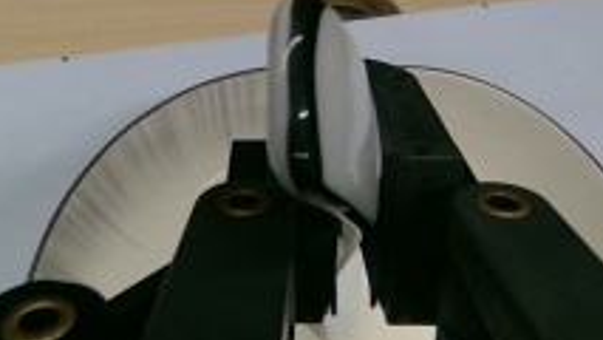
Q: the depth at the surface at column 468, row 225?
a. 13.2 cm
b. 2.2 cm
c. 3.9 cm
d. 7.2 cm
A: d. 7.2 cm
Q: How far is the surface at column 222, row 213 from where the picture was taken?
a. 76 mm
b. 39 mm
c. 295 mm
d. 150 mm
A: a. 76 mm
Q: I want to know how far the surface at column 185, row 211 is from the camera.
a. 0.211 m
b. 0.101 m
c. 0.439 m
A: a. 0.211 m
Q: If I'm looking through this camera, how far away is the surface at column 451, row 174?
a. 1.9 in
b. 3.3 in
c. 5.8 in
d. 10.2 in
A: b. 3.3 in
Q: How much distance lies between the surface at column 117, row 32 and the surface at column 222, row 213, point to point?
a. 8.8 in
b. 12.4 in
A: a. 8.8 in
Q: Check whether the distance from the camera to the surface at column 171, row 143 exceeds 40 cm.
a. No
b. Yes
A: a. No
